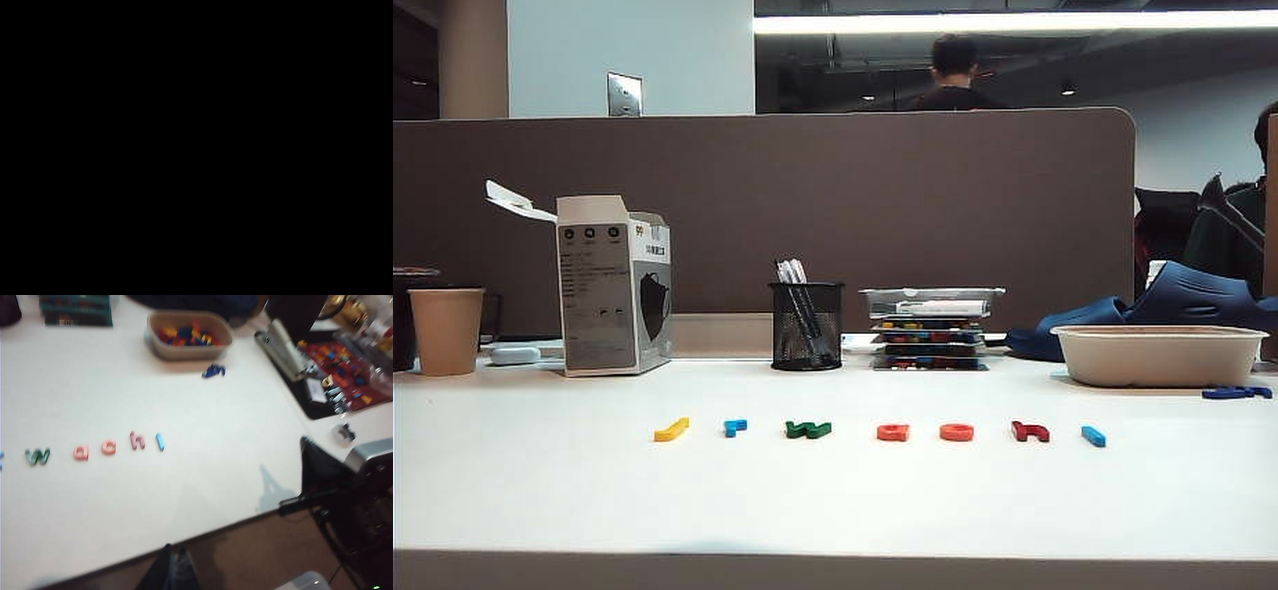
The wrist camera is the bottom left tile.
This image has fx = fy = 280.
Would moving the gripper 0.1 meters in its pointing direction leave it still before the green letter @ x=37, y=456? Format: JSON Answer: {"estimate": true}
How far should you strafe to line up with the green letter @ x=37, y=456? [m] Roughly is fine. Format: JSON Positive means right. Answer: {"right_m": -0.23}
